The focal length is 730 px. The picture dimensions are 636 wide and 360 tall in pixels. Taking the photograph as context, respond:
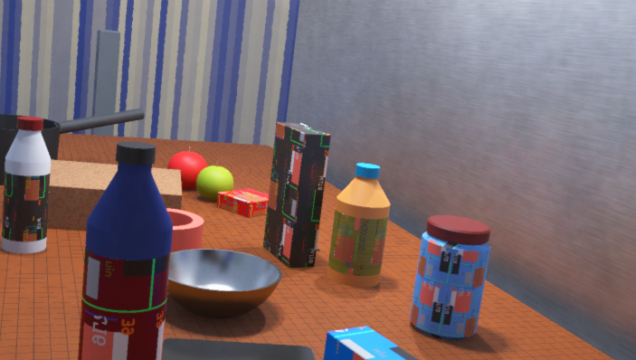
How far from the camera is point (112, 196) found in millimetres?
555

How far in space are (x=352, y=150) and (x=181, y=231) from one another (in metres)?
0.709

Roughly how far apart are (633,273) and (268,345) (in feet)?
1.417

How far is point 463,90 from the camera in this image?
1177 mm

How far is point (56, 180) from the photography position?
1.027 meters

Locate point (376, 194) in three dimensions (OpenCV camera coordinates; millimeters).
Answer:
(74, 19, 918)

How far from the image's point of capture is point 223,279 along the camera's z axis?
84.8 centimetres

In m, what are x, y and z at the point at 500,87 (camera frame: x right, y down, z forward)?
(0.271, -0.137, 1.086)

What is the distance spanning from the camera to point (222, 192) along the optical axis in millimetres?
1239

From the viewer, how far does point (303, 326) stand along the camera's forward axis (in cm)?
78.4

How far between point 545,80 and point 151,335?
658 millimetres

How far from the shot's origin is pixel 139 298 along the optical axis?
1.839 ft

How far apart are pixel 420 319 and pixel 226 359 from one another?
0.238 m

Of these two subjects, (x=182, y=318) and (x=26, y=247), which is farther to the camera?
(x=26, y=247)

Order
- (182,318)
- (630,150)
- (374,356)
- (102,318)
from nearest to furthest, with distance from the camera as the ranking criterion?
1. (102,318)
2. (374,356)
3. (182,318)
4. (630,150)

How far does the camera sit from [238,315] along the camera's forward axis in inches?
30.34

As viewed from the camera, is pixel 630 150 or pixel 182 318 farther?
pixel 630 150
